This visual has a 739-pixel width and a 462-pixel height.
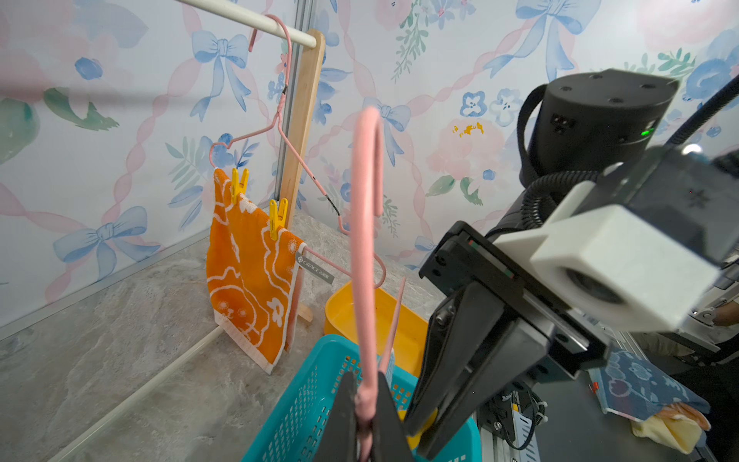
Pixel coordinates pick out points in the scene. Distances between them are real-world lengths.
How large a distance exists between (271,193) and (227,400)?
64.0 cm

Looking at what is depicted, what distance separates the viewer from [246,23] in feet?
0.820

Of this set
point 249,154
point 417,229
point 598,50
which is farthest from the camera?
point 417,229

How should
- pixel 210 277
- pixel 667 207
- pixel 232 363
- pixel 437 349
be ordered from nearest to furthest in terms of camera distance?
pixel 667 207 → pixel 437 349 → pixel 232 363 → pixel 210 277

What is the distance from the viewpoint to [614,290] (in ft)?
0.243

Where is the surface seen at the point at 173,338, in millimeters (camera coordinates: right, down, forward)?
(-325, 164, 438)

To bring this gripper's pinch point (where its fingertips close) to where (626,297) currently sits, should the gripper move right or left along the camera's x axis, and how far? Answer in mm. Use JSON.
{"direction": "right", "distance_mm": 73}

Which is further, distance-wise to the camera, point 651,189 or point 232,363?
point 232,363

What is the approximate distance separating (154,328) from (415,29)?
0.802 m

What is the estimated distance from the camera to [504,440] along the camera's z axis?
47.5 centimetres

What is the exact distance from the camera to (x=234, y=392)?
40.5cm

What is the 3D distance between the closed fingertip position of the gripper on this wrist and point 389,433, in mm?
31

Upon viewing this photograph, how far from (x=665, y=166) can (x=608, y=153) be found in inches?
3.26

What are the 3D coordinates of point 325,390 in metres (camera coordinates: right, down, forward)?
(-0.065, 0.244, 0.434)

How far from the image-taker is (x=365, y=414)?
2.78 inches

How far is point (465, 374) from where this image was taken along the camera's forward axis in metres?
0.144

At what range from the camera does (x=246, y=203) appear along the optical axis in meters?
0.387

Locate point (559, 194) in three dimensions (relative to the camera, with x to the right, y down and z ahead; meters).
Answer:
(0.119, -0.023, 0.157)

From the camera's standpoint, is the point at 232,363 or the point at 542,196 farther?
the point at 232,363

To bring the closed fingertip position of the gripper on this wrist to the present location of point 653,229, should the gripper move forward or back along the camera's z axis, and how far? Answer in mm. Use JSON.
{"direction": "back", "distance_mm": 27}

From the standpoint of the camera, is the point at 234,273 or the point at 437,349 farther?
the point at 234,273

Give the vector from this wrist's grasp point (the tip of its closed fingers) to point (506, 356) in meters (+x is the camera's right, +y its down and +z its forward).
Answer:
(0.069, 0.005, 0.030)

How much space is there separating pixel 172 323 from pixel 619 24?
0.998 meters

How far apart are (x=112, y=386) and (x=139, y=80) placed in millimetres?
443

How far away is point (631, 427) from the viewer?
22.95 inches

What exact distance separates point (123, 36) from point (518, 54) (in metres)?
0.734

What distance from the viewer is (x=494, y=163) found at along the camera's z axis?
2.210ft
